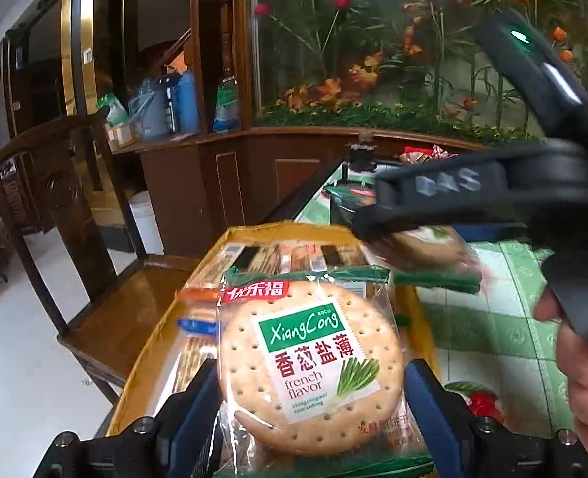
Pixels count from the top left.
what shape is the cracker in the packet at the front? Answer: It's round and flat, like a disc.
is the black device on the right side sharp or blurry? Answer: blurry, looks like motion blur
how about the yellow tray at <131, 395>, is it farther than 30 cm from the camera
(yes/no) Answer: no
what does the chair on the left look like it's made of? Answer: dark brown wood
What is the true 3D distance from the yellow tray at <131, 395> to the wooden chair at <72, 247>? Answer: 70.3 cm
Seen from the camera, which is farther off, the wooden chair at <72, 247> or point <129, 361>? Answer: the wooden chair at <72, 247>
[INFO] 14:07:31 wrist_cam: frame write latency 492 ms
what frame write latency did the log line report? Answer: The log reported a frame write latency of 492 ms.
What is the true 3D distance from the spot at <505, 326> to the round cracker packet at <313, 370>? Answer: 24.9 cm
